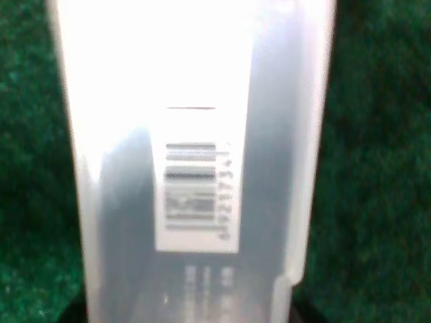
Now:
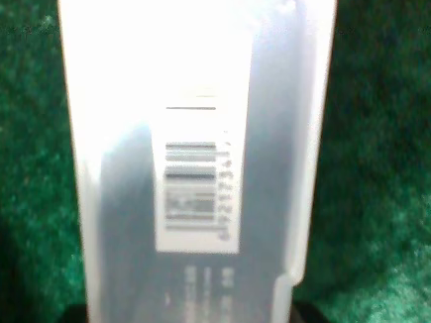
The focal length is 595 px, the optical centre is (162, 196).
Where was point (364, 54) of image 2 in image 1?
[422, 10]
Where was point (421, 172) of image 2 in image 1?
out of view
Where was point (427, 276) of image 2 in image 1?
out of view
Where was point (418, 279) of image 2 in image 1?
out of view
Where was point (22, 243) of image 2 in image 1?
out of view
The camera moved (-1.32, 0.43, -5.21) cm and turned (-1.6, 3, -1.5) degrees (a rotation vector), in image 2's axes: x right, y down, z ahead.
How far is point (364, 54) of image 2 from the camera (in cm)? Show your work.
Match in image 1: (422, 10)
Lens distortion: small
Without the rotation = (422, 10) rotated by (1.6, -3, 1.5) degrees = (393, 2)
Disparity in y = 2 - 54 = -52 px
Pixels from centre = 2 - 196 = -194 px
Depth = (focal length * move down - pixels from centre * move ahead) / disparity = (595 * 0.43 - (-194) * (-5.21)) / (-52) = (255.85 - 1010.74) / (-52) = -754.89 / (-52) = 14.5 cm
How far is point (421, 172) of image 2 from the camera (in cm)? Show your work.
Match in image 1: out of view, so can't triangulate
Estimated depth ~ 16.1 cm
